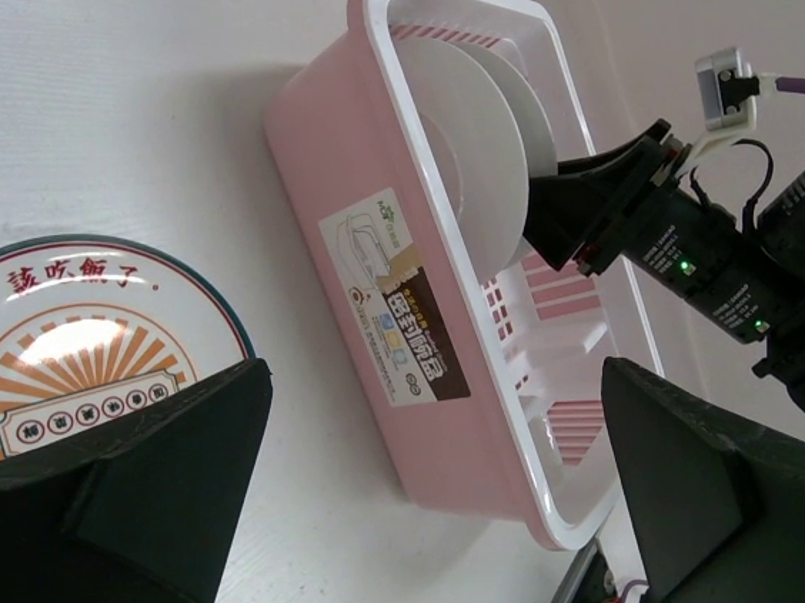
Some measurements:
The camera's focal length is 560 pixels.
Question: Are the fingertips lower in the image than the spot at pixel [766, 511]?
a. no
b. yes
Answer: a.

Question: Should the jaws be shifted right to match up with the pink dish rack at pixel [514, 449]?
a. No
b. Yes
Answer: b.

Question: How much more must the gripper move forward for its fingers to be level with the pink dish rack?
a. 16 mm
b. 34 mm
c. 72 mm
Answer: c.

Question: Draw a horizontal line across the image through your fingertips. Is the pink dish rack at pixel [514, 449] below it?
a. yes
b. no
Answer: a.

